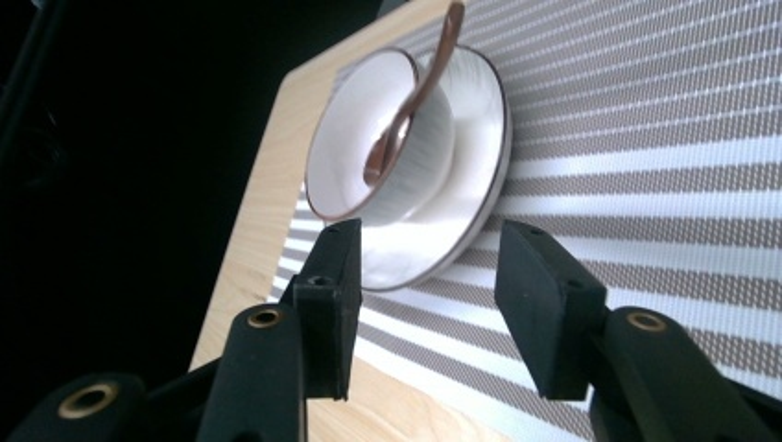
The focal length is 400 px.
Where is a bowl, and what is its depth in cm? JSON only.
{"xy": [373, 91], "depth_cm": 27.9}
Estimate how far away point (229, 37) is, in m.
1.153
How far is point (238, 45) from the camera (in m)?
1.176
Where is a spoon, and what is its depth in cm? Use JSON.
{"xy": [408, 107], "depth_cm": 20.1}
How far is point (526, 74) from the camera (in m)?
0.260
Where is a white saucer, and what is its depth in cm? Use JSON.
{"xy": [414, 245], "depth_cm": 27.9}
